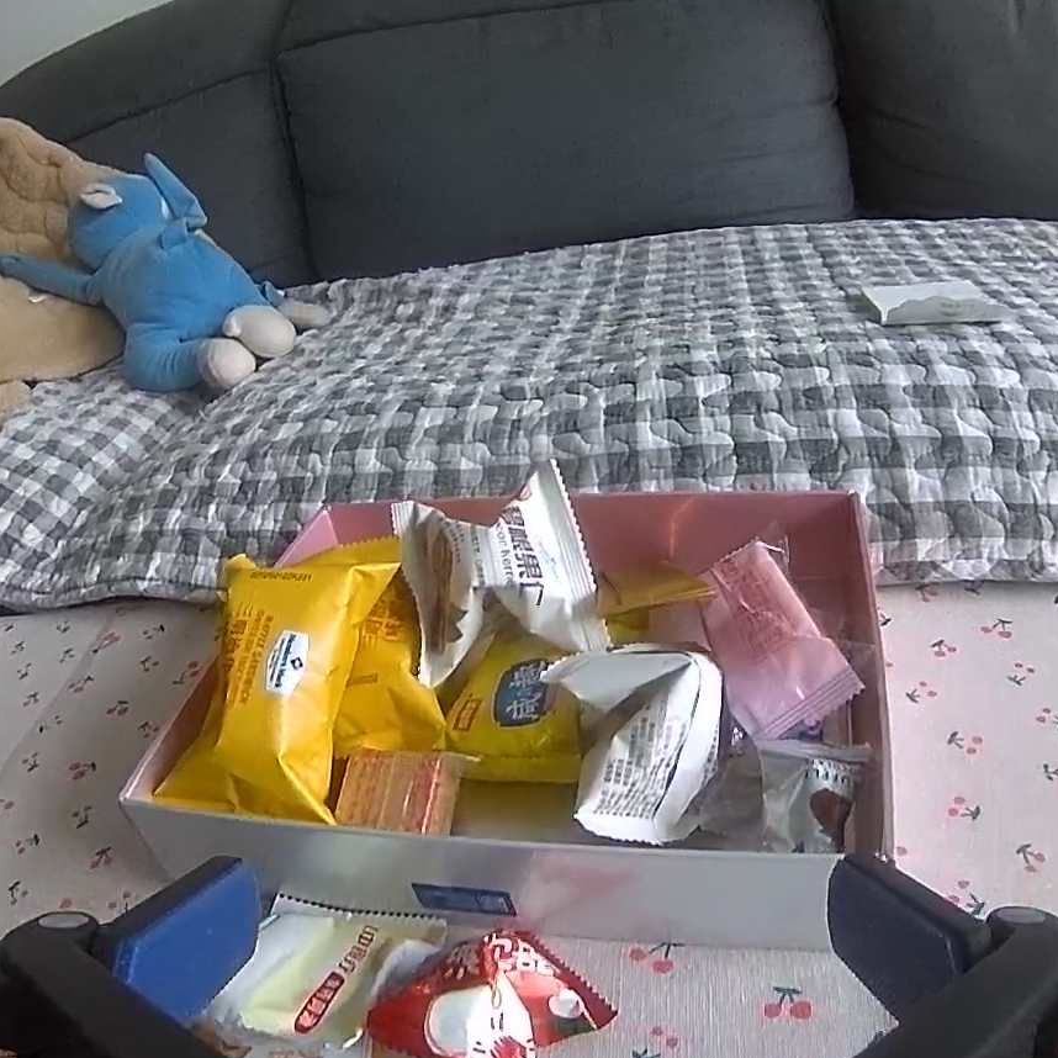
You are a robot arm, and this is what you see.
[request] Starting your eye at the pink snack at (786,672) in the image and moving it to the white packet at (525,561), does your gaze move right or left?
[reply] left
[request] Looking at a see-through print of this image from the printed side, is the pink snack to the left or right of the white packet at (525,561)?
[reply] right
